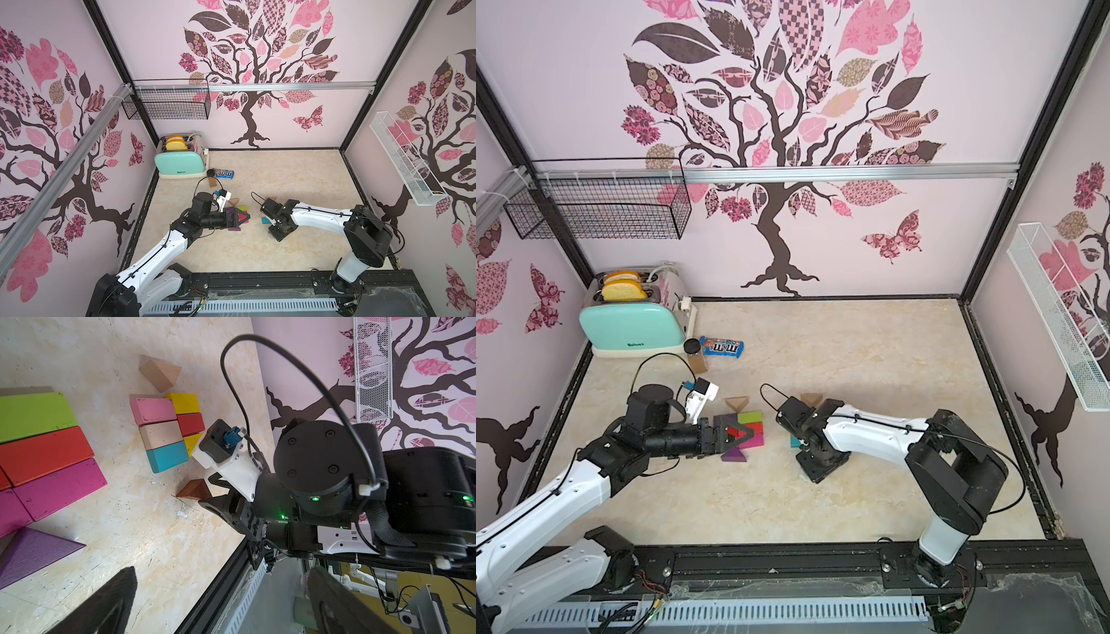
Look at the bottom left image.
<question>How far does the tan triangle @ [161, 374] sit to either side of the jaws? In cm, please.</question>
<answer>7.8 cm to the left.</answer>
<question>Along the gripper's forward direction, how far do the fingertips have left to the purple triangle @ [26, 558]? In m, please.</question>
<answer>0.027 m.</answer>
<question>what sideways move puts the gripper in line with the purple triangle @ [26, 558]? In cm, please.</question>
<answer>13.5 cm to the left.</answer>
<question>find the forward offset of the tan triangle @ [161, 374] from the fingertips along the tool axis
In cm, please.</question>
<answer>21.6 cm.</answer>
